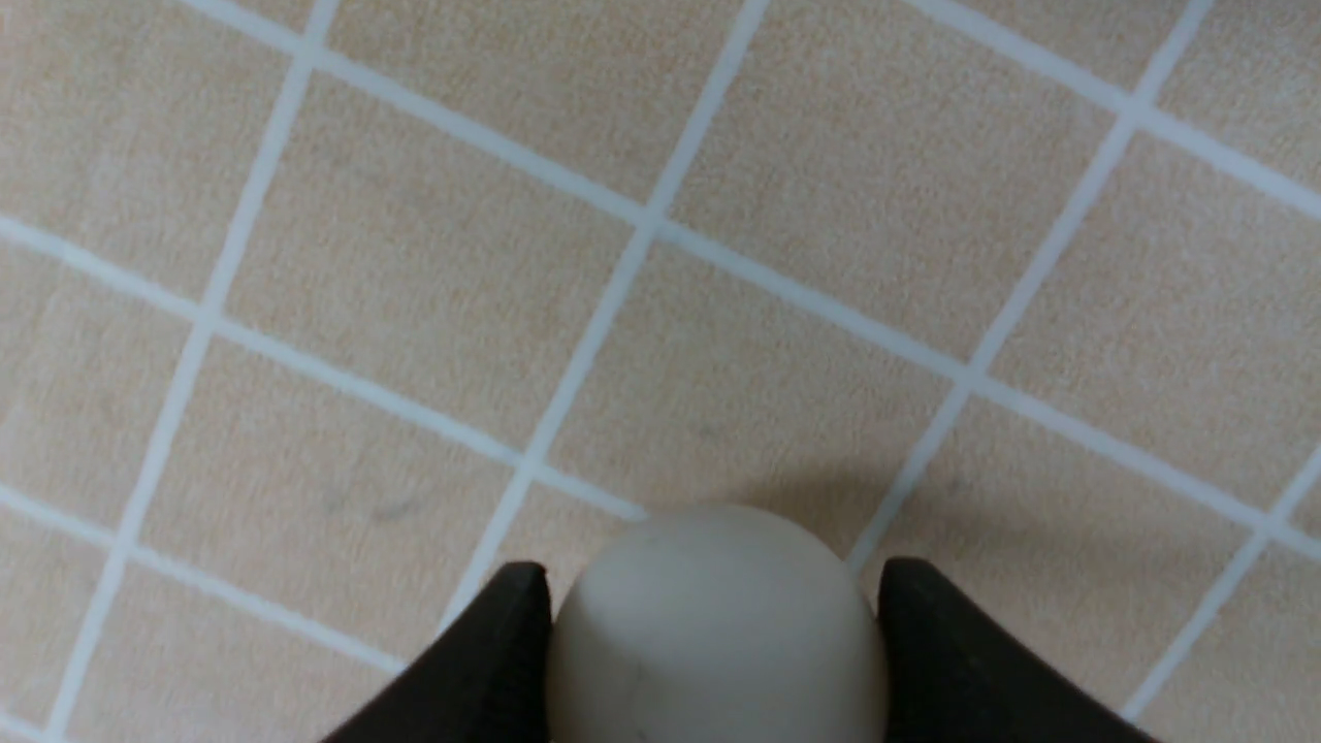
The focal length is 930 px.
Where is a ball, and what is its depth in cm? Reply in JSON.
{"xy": [717, 646], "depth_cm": 9.3}
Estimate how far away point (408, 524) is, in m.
0.135
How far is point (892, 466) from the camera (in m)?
0.130
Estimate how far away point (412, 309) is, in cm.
12.6
